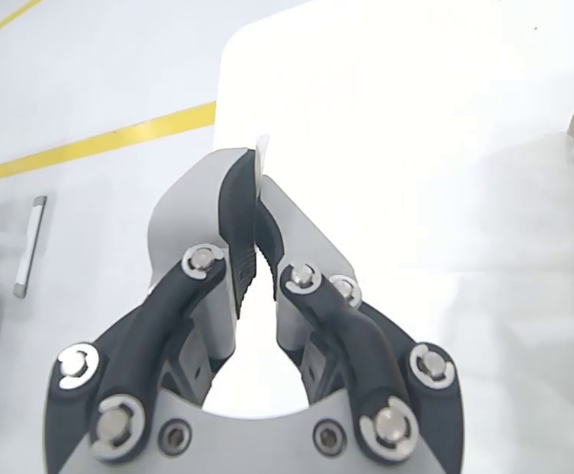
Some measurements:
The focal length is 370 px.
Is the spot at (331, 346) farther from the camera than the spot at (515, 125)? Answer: no
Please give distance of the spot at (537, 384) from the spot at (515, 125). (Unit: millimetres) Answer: roughly 224mm
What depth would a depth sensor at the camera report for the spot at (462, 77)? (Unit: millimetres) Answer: roughly 369mm
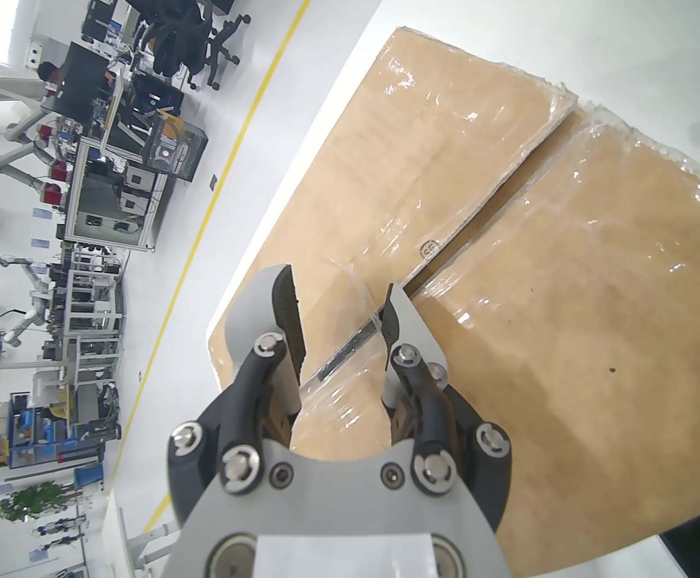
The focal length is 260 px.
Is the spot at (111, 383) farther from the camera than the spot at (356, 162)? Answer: yes
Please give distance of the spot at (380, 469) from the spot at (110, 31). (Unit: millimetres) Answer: roughly 5493mm
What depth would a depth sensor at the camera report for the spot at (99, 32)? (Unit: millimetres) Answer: roughly 2936mm
